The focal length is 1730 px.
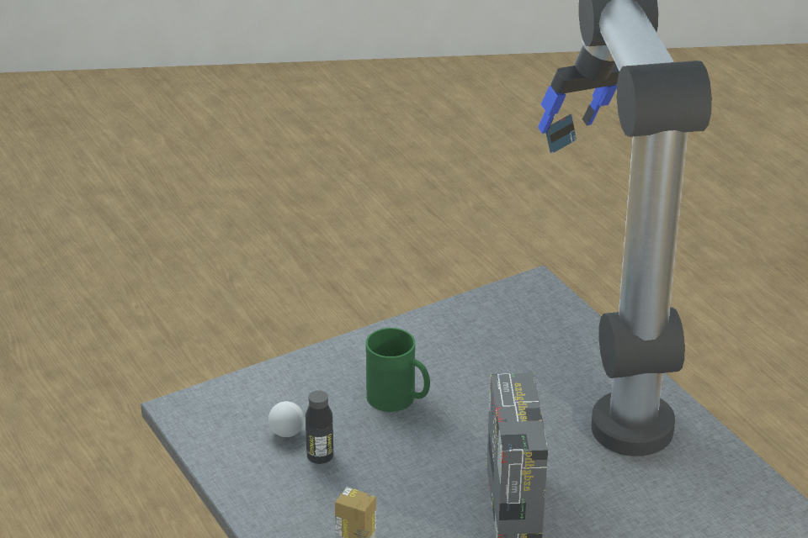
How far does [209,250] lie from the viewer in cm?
438.0

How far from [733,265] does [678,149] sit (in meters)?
1.94

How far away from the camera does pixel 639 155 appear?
8.096ft

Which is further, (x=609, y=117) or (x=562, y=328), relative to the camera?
(x=609, y=117)

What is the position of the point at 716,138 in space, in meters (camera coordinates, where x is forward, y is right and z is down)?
(4.843, 0.873, -0.365)

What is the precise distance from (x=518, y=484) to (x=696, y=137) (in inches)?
99.76

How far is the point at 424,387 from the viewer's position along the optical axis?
9.123ft

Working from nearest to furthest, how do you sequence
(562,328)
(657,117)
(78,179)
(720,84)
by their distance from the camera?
1. (657,117)
2. (562,328)
3. (78,179)
4. (720,84)

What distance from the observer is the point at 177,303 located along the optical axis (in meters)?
4.20

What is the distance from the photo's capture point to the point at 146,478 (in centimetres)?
368.2

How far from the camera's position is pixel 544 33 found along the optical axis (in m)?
5.21

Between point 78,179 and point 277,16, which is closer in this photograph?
point 78,179

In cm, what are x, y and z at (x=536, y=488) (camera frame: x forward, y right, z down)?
(250.1, 19.1, 31.7)

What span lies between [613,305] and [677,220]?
166.9cm

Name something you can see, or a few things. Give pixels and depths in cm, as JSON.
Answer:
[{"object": "mug", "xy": [392, 370], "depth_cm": 276.5}, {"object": "bottle", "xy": [319, 429], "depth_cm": 267.0}]

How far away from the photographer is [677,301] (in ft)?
13.81

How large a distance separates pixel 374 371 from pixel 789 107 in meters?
2.57

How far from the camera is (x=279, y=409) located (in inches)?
107.62
